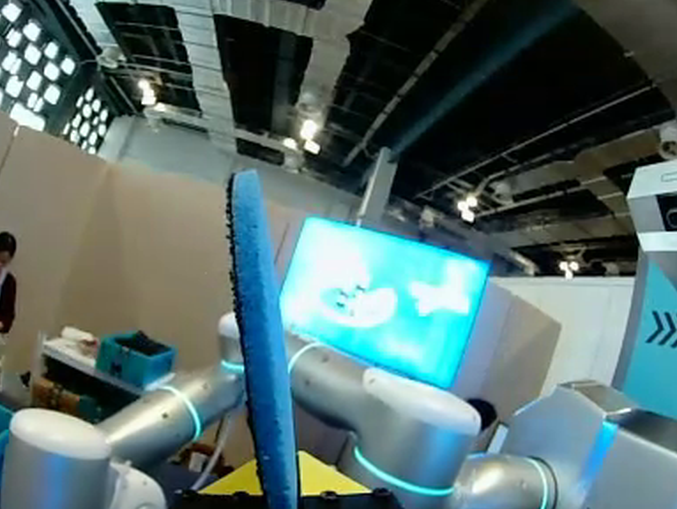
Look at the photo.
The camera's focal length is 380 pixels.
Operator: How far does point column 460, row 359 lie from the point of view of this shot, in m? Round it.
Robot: Point column 460, row 359 sits about 1.69 m away.
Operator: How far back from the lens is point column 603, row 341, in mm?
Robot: The camera is 2264 mm from point column 603, row 341.
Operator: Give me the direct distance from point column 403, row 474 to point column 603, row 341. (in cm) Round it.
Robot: Somewhere around 280 cm.
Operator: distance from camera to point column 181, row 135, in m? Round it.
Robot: 7.22 m, roughly.
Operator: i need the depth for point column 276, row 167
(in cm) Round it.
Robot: Roughly 752 cm.
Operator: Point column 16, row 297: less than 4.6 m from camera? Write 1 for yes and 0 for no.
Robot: 1
